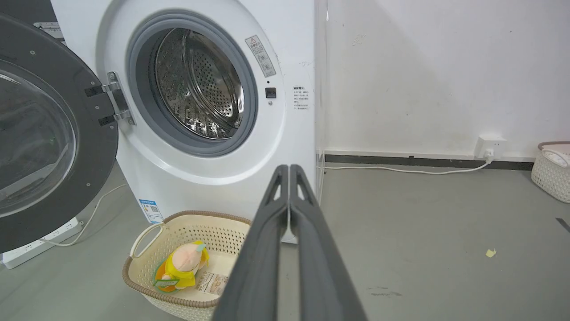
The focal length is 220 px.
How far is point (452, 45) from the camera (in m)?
0.765
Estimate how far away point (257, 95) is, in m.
0.484
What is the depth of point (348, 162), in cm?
109.5
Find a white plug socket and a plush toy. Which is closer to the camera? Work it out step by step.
White plug socket: at (490, 143), depth ≈ 86.6 cm
Plush toy: at (187, 260), depth ≈ 52.5 cm
Comparison: 52.5 < 86.6
Closer to the camera: plush toy
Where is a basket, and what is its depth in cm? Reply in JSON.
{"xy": [220, 228], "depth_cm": 64.5}
